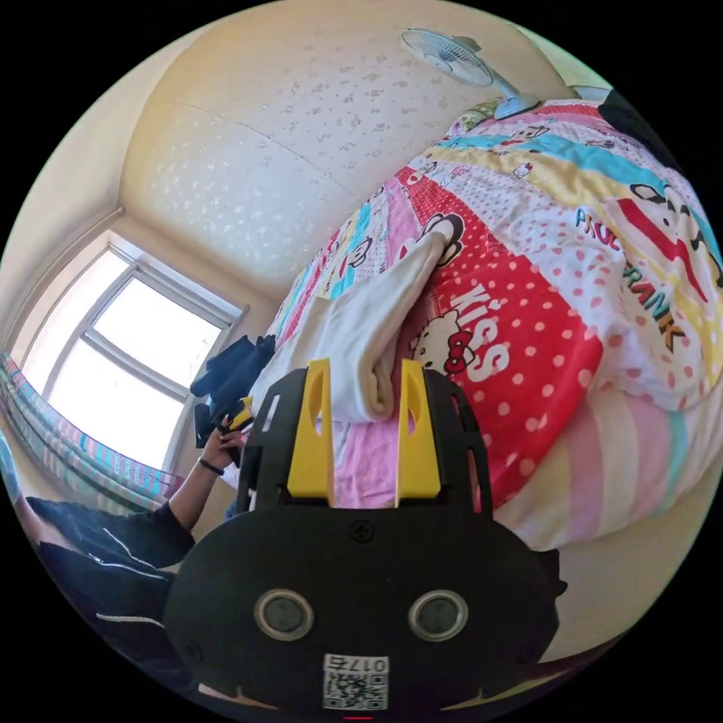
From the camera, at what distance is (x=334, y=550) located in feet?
0.131

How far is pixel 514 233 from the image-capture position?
0.604 feet

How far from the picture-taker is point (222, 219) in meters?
1.268

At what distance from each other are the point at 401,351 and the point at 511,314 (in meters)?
0.125

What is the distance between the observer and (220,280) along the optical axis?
1647 mm

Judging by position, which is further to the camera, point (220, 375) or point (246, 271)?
point (246, 271)

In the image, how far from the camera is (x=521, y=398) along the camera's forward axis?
0.107 m

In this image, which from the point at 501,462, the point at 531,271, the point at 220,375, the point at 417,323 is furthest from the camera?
the point at 220,375

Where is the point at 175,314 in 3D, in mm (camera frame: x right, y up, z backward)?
(-1718, 515, -1468)

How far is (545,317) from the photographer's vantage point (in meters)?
0.116

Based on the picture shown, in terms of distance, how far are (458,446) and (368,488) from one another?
125 millimetres

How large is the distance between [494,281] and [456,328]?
0.212 ft

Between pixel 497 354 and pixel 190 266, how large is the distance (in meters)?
2.358

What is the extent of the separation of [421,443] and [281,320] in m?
1.356

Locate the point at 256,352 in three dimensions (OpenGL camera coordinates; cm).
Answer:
(-43.6, 7.3, -81.8)

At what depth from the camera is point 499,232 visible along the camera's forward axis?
204mm

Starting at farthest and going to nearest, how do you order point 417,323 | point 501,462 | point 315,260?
point 315,260, point 417,323, point 501,462

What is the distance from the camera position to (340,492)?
188 mm

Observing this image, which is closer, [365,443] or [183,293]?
[365,443]

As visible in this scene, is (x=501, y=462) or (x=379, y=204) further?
(x=379, y=204)

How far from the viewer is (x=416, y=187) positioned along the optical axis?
23.62 inches

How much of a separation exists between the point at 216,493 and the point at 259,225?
82.85 inches

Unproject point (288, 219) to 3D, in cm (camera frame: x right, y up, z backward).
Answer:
(-55.7, 114.4, -132.0)
